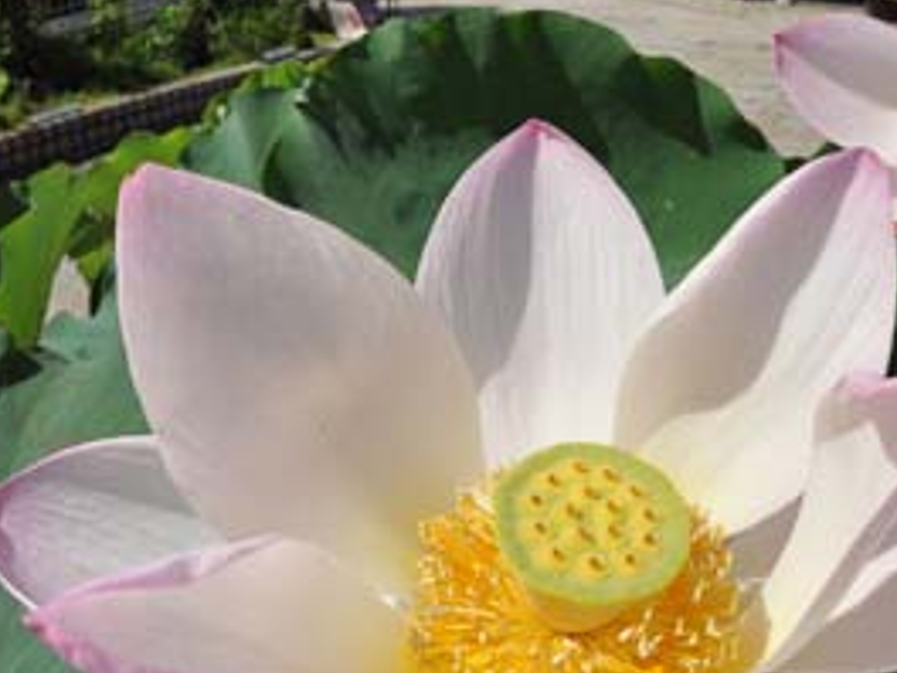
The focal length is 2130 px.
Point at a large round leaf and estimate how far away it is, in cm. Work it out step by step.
Location: (487, 93)
Edges: (290, 120), (779, 161)
Size in pixels = sqrt((779 - 290)**2 + (161 - 120)**2) = 491 px
Real size ~ 28.0 cm
Depth = focal length * real size / size in pixels = 2130 * 28.0 / 491 = 121.5 cm
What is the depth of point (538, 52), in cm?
121.5
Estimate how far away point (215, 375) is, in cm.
109.4
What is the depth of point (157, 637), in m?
1.069
